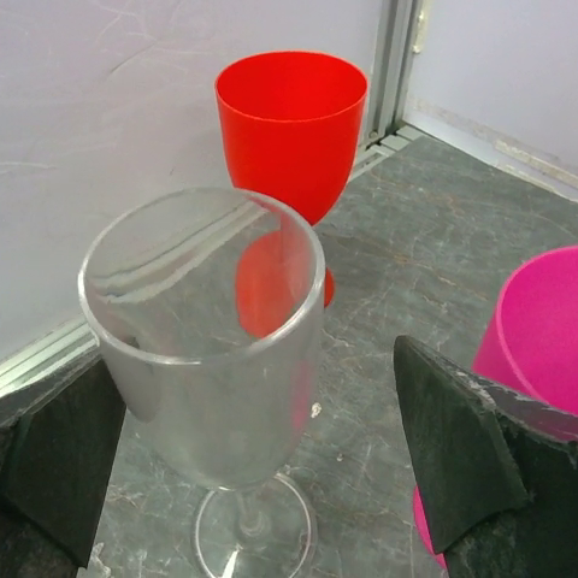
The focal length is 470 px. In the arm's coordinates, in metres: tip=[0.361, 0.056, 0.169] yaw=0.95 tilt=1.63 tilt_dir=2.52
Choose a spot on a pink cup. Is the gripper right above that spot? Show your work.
Pink cup: pixel (565, 337)
Going straight down, the gripper lands at: (261, 511)
Error right in the picture ≈ 0.122 m
Error up in the picture ≈ 0.025 m
Picture right, in the arm's axes = (cos(yaw), sin(yaw)) = (cos(0.95), sin(0.95)) = (0.582, 0.813)
Picture up, in the arm's axes = (-sin(yaw), cos(yaw)) = (-0.813, 0.582)
Move = error right × picture right + error up × picture up = 0.122 × (0.582, 0.813) + 0.025 × (-0.813, 0.582) = (0.051, 0.114) m
New position = tip + move = (0.361, 0.056) + (0.051, 0.114) = (0.412, 0.170) m
Distance to move = √(0.051² + 0.114²) = 0.125 m
Lined up (within 0.02 m)? 0.125 ≥ 0.02, so no
